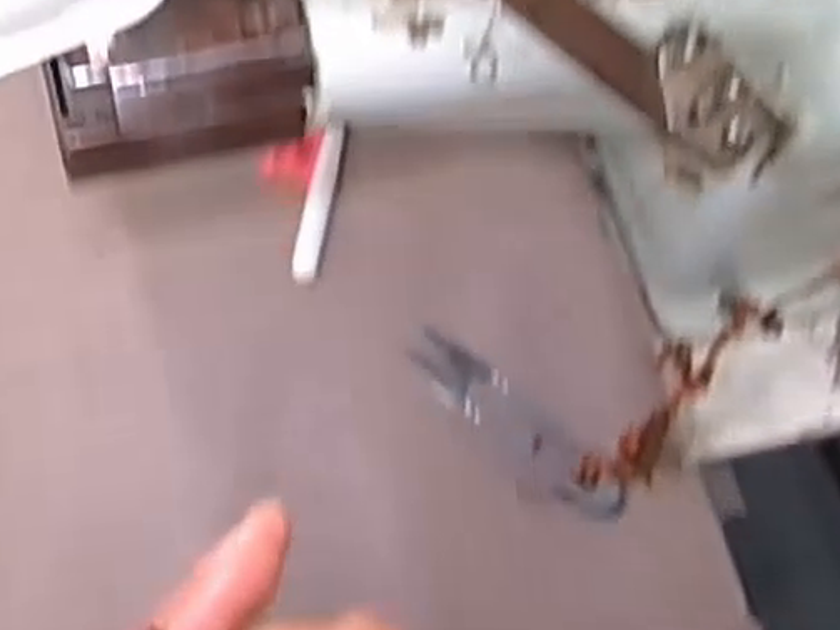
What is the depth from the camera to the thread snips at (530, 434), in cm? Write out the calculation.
Edge pixels: (416, 342), (615, 518)
Real span across the view: about 10.8 cm
Span in the image = sqrt((615 - 416)^2 + (518 - 342)^2) = 266 px
Focal length: about 1210 px
Distance from the camera = focal length * real span / span in the image = 1210 * 10.8 / 266 = 49.1 cm
